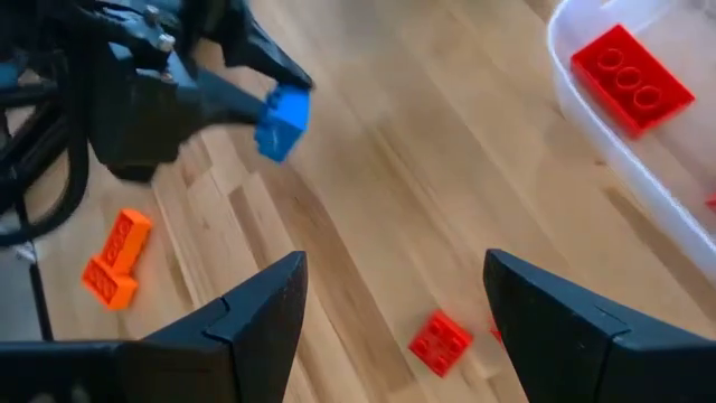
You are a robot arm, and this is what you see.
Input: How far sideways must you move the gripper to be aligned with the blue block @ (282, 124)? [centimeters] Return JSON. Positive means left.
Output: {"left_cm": 6.3}
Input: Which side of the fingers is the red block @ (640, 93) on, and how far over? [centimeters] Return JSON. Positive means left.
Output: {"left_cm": -15.1}
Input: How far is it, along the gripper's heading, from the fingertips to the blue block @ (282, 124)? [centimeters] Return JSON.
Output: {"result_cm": 13.8}
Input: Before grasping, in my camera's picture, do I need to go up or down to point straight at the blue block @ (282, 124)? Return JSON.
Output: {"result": "up"}
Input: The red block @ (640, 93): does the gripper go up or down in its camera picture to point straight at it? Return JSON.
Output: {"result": "up"}
